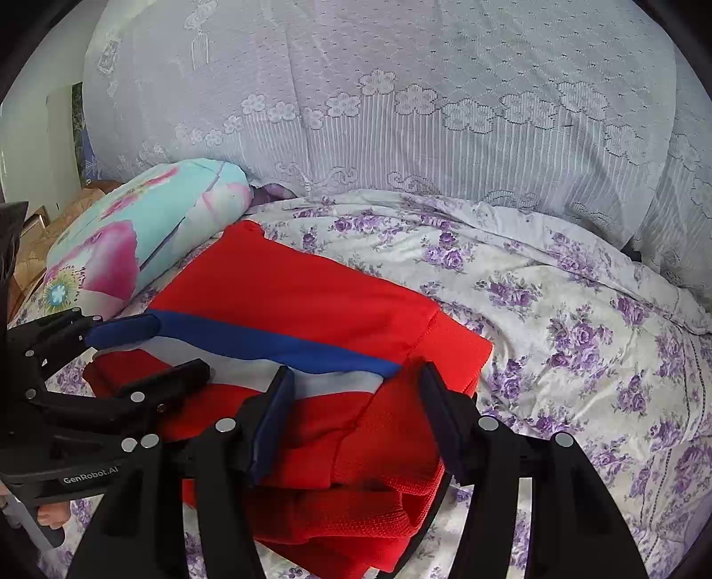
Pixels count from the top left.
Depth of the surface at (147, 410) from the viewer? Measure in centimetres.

8.5 cm from the camera.

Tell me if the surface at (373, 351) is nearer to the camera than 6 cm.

No

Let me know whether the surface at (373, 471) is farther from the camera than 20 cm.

No

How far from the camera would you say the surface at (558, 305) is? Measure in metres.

The depth is 0.203 m.

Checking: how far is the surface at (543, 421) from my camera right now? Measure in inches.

7.6 in from the camera.

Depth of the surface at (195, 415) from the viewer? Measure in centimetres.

That's 10.7 cm.

